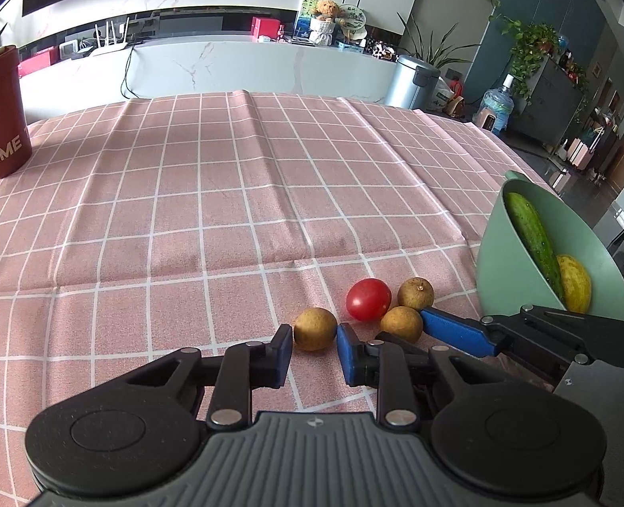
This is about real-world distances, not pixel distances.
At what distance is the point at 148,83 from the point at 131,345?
5.003 ft

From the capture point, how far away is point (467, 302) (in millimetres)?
211

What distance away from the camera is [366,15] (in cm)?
138.9

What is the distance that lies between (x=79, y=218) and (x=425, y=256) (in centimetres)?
29.2

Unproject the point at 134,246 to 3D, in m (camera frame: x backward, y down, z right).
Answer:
(-0.184, -0.005, -0.126)

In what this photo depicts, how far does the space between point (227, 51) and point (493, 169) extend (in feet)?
4.444

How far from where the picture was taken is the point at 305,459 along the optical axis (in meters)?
0.048

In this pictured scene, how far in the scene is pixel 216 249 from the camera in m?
0.197

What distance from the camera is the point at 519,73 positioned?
173.8 centimetres

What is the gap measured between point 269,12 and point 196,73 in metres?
0.591

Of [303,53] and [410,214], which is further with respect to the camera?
[303,53]

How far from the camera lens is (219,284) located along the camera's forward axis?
0.180 m

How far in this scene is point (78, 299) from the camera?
14.7cm

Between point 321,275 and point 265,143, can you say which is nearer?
point 321,275

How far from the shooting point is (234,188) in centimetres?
24.5

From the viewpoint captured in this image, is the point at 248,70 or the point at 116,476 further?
the point at 248,70

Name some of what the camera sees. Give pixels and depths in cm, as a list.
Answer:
- brown longan [315, 329]: 15.2 cm

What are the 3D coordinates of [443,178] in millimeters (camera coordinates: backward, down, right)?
(-344, -97, 167)
